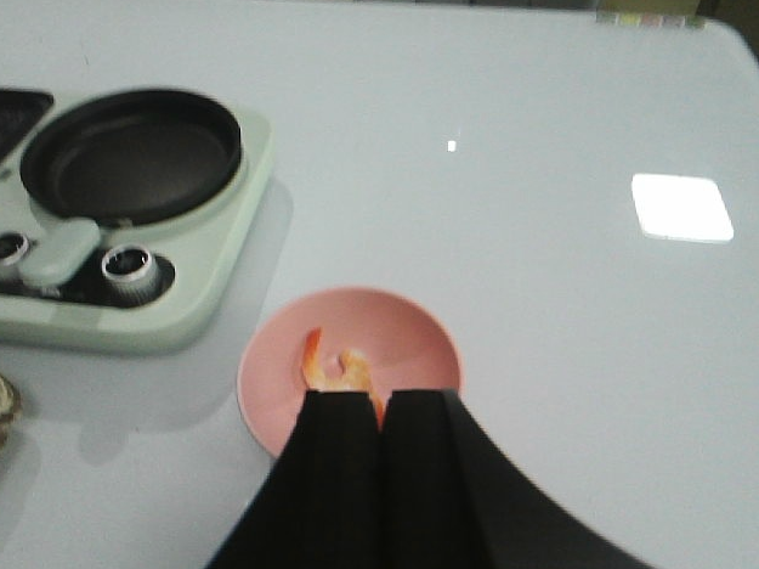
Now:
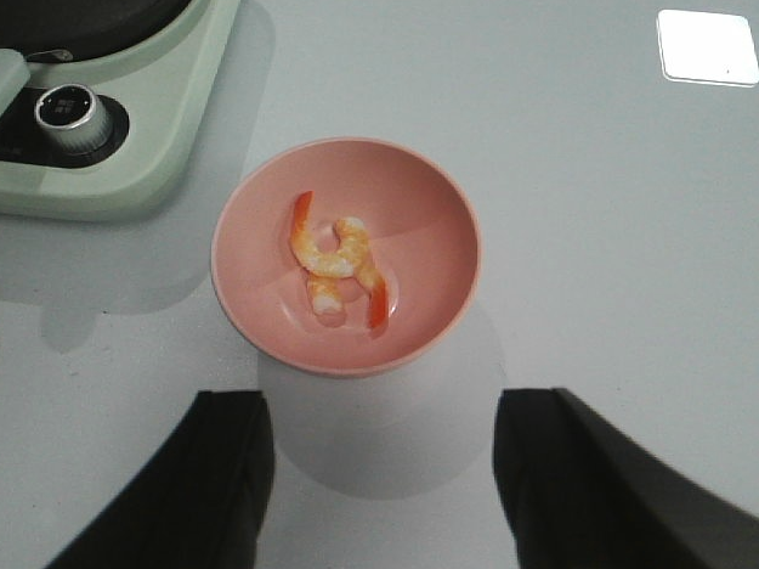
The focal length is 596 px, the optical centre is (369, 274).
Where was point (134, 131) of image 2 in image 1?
[178, 281]
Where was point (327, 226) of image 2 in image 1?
[333, 357]
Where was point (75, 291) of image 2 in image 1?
[114, 414]
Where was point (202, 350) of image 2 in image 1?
[220, 467]
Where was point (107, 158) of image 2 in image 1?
[154, 301]
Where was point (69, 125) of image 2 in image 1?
[129, 277]
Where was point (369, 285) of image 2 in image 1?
hidden
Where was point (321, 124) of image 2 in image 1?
[329, 275]
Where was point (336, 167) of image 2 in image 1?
[341, 308]
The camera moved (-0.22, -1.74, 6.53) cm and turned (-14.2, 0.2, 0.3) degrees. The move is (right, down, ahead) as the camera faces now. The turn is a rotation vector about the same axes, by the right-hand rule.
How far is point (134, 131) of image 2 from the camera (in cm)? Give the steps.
In image 1: (178, 281)
Lens distortion: small
Without the rotation = (178, 281) rotated by (14.2, -0.2, -0.3) degrees = (170, 132)
Shift in x = 170 - 134 = 36 px
Pixels from centre = 170 - 369 = -199 px
Depth = (focal length × move right - pixels from centre × move ahead) / shift = (596 × (-0.22) - (-199) × 6.53) / 36 = (-131.12 - (-1299.47)) / 36 = 1168.35 / 36 = 32.5 cm
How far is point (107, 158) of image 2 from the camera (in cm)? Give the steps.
In image 1: (154, 301)
Lens distortion: small
Without the rotation = (154, 301) rotated by (14.2, -0.2, -0.3) degrees = (147, 153)
Shift in x = 147 - 107 = 40 px
Pixels from centre = 147 - 369 = -222 px
Depth = (focal length × move right - pixels from centre × move ahead) / shift = (596 × (-0.22) - (-222) × 6.53) / 40 = (-131.12 - (-1449.66)) / 40 = 1318.54 / 40 = 33.0 cm
